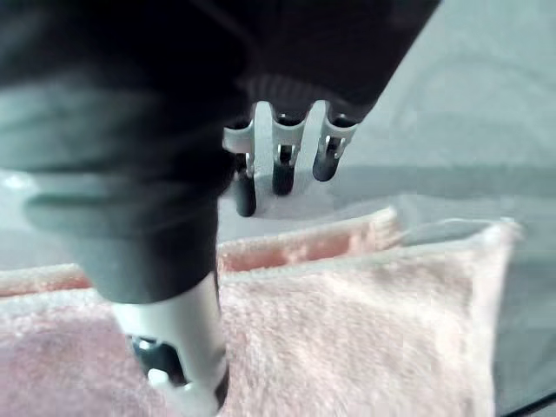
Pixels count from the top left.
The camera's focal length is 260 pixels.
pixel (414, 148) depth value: 22.7 centimeters
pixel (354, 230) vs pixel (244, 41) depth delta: 16.2 centimeters
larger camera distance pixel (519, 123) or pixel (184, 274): pixel (519, 123)
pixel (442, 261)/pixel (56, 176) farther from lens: pixel (442, 261)
